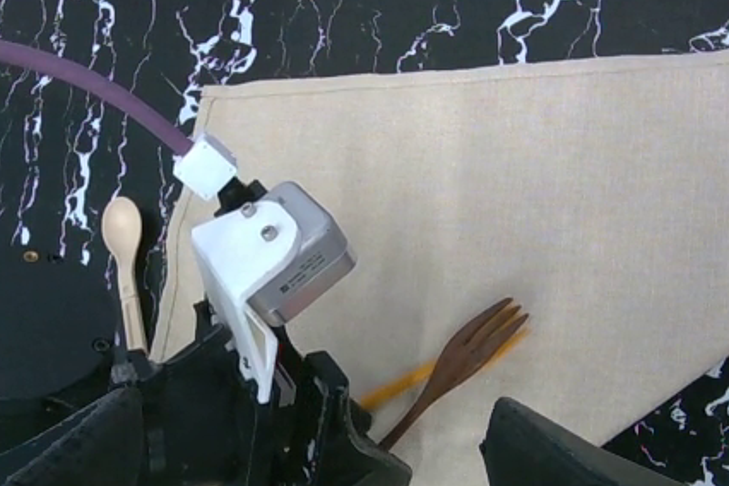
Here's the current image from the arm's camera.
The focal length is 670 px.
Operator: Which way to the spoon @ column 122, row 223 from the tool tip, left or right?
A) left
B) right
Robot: A
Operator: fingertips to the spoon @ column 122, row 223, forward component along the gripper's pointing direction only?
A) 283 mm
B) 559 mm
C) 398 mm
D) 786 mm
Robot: A
